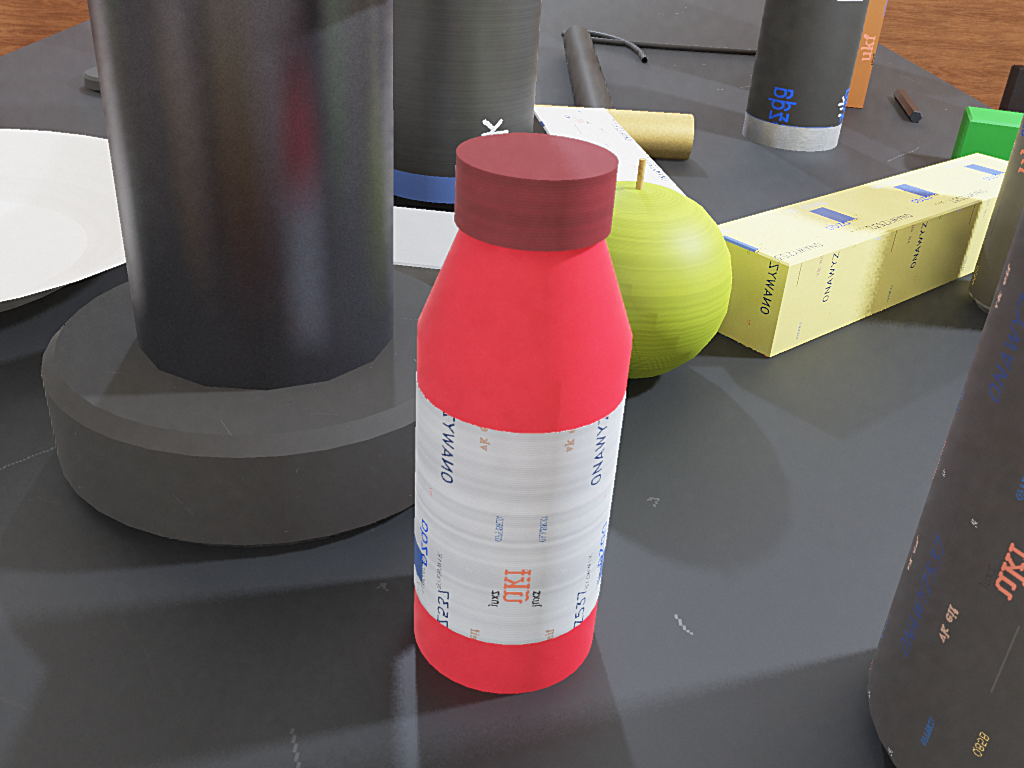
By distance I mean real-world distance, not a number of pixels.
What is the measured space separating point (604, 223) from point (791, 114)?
19.43 inches

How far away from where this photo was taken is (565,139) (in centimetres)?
18.7

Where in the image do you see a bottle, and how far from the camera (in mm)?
(518, 414), 179 mm

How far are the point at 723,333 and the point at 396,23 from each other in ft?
0.693

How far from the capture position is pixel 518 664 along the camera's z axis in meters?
0.211

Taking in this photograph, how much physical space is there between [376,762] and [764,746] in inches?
3.25

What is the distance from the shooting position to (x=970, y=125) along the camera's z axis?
0.574 meters

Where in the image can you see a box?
(855, 251)

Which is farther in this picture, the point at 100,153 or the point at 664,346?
the point at 100,153

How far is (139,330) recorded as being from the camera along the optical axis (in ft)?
0.878

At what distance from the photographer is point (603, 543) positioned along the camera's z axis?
0.212 m

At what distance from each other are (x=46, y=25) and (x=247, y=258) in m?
4.408

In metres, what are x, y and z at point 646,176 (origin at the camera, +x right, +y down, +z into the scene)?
(0.061, -0.094, 0.438)

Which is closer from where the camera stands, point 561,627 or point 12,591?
point 561,627

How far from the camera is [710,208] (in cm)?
51.7

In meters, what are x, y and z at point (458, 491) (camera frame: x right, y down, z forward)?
(-0.011, 0.021, 0.192)

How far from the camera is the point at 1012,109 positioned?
9.670 feet

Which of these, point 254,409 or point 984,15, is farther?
point 984,15

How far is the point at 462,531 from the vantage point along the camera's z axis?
0.196 meters
